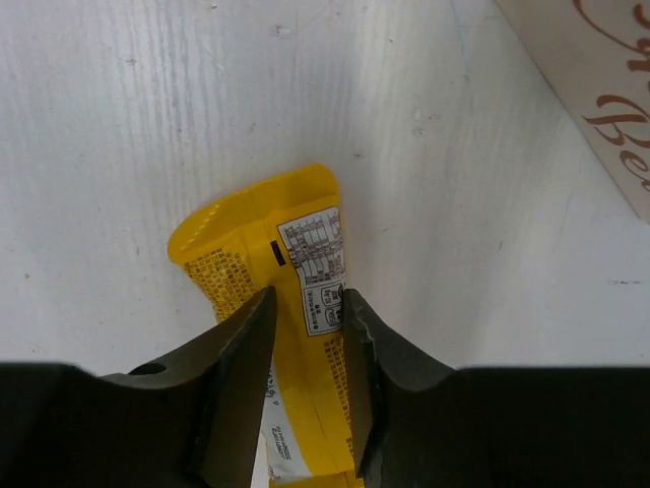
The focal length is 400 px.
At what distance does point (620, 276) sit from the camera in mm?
166

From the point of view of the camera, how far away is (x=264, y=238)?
0.14 meters

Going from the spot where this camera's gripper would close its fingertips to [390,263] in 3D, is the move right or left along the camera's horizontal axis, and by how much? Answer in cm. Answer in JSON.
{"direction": "right", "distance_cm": 3.2}

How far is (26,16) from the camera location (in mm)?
119

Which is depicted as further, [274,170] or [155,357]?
[155,357]

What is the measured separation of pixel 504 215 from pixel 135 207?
0.453ft

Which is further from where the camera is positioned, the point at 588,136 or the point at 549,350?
the point at 549,350

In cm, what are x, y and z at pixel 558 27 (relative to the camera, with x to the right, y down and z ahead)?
(6.4, -6.1, 10.9)

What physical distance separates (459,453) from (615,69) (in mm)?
112

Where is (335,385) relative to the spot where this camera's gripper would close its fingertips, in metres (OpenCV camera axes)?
(0.010, 0.035, 0.001)

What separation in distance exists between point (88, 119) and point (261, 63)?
6.1 cm

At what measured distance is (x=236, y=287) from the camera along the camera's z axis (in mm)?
142

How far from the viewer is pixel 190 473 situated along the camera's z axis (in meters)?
0.06

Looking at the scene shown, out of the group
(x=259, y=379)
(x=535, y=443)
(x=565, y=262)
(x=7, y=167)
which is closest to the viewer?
(x=535, y=443)

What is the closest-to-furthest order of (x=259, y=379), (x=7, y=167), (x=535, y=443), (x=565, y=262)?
(x=535, y=443), (x=259, y=379), (x=7, y=167), (x=565, y=262)

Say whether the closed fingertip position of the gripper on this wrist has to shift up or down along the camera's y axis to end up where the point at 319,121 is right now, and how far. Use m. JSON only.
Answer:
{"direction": "up", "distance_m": 0.060}

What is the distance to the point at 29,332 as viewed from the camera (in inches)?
6.39

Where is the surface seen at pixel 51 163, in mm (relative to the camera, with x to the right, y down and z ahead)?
(-95, -30, 136)

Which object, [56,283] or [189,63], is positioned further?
[56,283]

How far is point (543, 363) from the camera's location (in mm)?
183

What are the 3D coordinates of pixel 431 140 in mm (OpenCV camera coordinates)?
(37, -38, 140)

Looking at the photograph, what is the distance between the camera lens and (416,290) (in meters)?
0.16

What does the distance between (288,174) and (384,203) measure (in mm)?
37

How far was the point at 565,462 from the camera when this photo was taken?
29 mm

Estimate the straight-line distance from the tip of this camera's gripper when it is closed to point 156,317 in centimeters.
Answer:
6.5

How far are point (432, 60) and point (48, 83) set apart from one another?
12.4 cm

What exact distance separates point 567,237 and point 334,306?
0.10 metres
